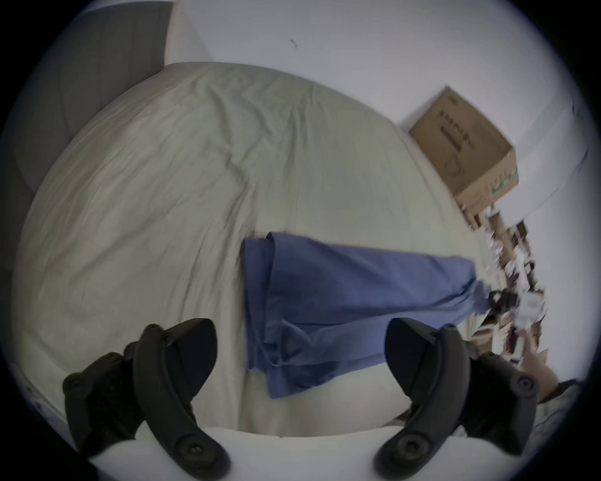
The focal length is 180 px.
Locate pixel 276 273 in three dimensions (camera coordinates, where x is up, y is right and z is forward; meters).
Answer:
(-0.033, -0.025, 0.180)

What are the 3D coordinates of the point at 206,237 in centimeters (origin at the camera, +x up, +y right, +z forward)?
(0.4, -10.0, 17.1)

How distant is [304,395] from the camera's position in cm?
13.6

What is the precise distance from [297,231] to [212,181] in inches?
4.99

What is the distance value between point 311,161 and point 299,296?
228 mm

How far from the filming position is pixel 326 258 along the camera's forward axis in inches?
8.19

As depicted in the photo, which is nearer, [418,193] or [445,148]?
[418,193]

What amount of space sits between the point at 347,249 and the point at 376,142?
1.505 ft

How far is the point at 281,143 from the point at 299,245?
0.20m

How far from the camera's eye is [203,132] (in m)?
0.23

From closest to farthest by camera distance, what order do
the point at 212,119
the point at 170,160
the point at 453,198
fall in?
the point at 170,160 < the point at 212,119 < the point at 453,198

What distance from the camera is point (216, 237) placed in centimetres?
17.6

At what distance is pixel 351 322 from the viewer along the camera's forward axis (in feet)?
0.62

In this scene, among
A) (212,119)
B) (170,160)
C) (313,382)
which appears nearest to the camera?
(313,382)

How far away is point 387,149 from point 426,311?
50.9 cm

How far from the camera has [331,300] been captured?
19.1 centimetres

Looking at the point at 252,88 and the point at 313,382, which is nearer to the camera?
the point at 313,382

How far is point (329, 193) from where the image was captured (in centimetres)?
27.2

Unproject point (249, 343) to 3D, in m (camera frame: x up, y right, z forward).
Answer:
(-0.095, -0.048, 0.144)

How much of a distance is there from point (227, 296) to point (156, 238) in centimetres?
9.8

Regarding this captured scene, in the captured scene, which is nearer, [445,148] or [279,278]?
[279,278]

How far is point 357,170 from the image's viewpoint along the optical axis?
0.34 meters

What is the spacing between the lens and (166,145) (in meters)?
0.20
